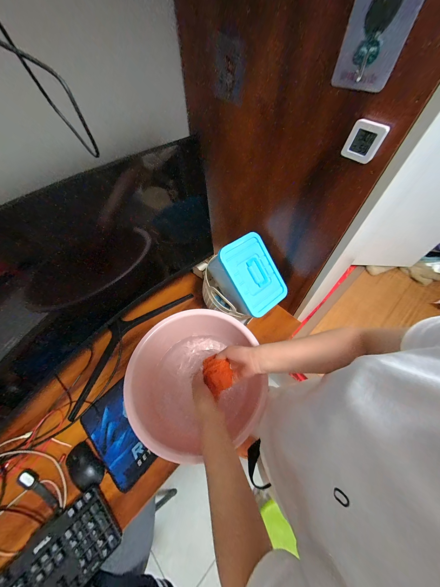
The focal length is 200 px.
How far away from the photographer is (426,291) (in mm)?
1207

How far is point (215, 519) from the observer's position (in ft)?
0.938

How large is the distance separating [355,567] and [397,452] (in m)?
0.091

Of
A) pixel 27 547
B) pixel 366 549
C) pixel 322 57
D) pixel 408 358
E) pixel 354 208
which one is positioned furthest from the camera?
pixel 354 208

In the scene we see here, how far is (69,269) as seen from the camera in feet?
2.117

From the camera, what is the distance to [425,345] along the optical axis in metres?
0.261

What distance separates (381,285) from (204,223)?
1227mm

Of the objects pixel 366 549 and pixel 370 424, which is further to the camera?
pixel 370 424

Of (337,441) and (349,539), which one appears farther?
(337,441)

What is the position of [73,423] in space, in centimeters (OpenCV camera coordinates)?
(-41.8, 37.1, 55.9)

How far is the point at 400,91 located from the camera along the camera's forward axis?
0.352 meters

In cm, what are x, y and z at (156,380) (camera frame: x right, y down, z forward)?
(-17.6, 24.1, 54.4)

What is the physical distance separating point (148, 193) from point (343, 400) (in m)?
0.657

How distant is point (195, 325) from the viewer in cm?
60.5

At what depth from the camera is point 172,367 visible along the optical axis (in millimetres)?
599

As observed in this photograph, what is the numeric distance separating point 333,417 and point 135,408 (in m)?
0.420

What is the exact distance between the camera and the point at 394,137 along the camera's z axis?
0.480m

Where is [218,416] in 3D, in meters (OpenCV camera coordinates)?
(-0.003, 0.257, 0.411)

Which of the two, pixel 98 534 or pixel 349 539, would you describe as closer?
pixel 349 539

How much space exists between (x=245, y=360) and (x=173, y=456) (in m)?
0.248

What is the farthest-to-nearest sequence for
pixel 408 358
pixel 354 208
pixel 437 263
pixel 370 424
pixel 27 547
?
pixel 437 263, pixel 354 208, pixel 27 547, pixel 408 358, pixel 370 424

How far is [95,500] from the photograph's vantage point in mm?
454

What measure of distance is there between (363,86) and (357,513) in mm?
493
